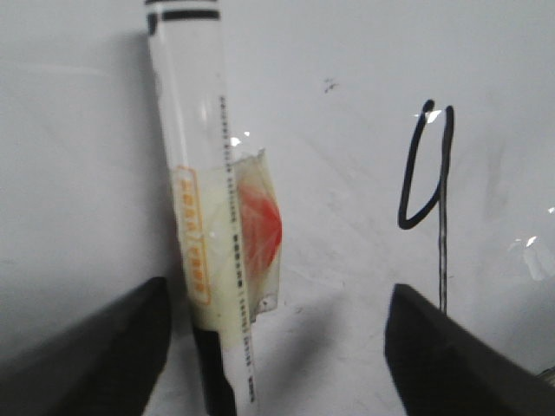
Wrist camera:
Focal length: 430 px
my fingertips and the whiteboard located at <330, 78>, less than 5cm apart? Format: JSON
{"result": false}
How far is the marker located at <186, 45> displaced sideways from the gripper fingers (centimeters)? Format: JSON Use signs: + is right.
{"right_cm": -1.8}
